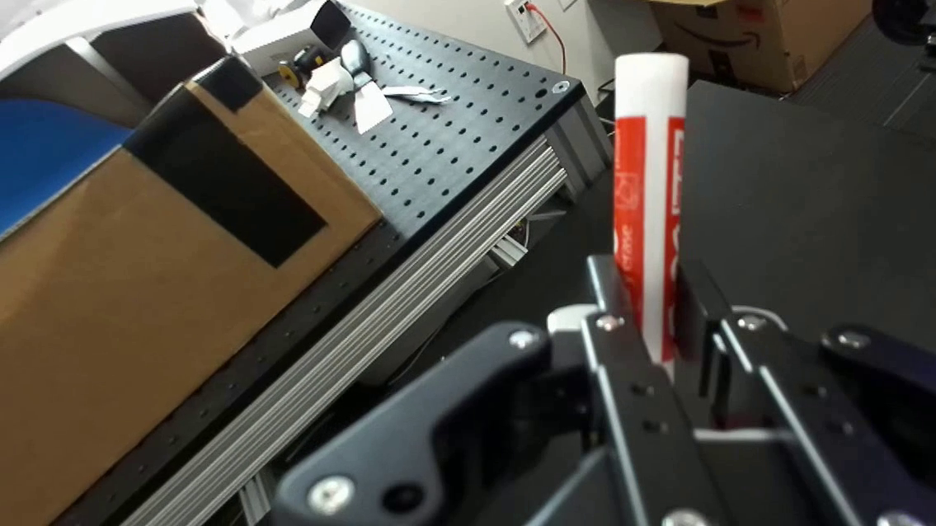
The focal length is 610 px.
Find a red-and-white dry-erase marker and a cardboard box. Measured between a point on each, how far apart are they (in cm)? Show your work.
Red-and-white dry-erase marker: at (650, 73), depth ≈ 14.5 cm
Cardboard box: at (756, 24), depth ≈ 129.5 cm
Gap across the image ≈ 60.5 cm
Depth gap = 129.5 − 14.5 = 115.0 cm
Straight-line distance = √(gap across the image² + depth gap²) = √(60.5² + 115.0²) = 129.9 cm
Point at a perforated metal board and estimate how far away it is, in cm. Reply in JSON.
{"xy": [426, 157], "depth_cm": 48.8}
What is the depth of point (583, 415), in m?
0.122
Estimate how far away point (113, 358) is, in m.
0.393
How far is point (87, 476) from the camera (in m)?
0.424
